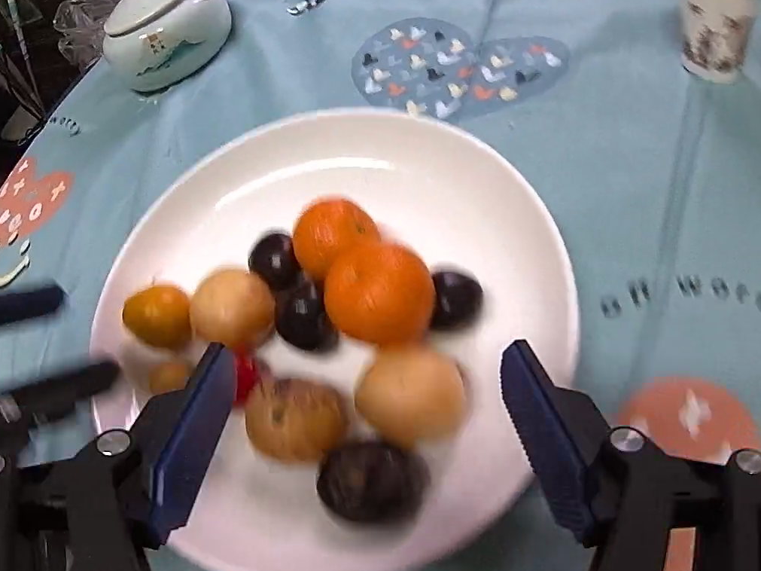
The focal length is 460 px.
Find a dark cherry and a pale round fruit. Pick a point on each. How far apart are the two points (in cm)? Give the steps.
Dark cherry: at (458, 294), depth ≈ 20.0 cm
Pale round fruit: at (412, 389), depth ≈ 17.3 cm
Difference across the image ≈ 4.0 cm
Depth difference = 20.0 − 17.3 = 2.7 cm
Total distance = √(difference across the image² + depth difference²) = √(4.0² + 2.7²) = 4.8 cm
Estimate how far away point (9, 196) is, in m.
0.375
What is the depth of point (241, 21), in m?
0.432
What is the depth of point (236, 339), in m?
0.211
